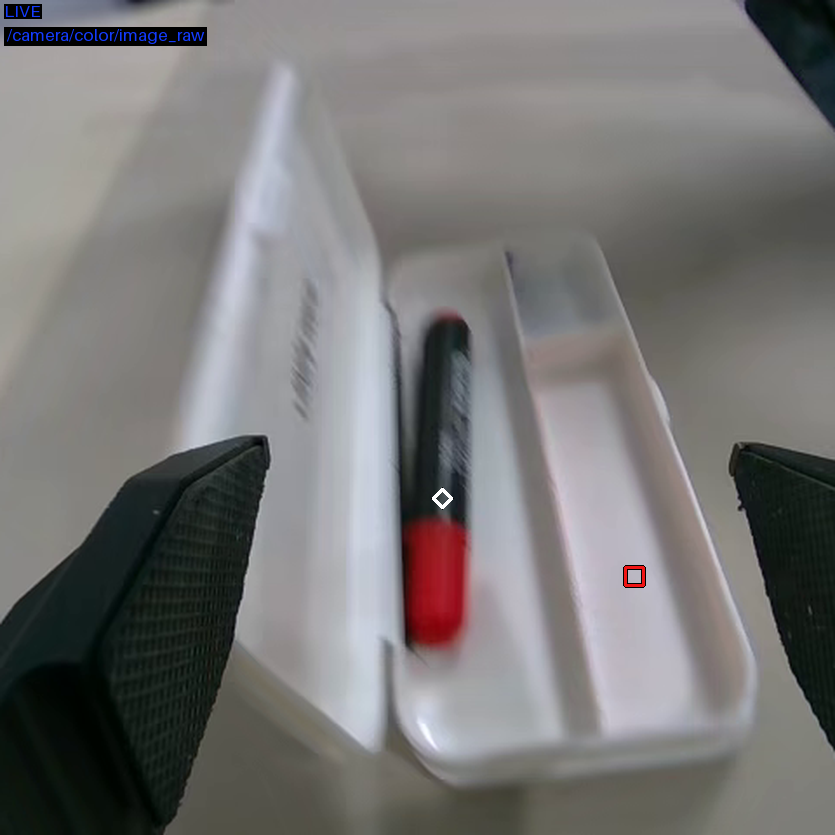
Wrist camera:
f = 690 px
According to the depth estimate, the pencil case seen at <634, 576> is 162 mm from the camera.
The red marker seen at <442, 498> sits 173 mm from the camera.
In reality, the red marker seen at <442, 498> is 15 mm wide.
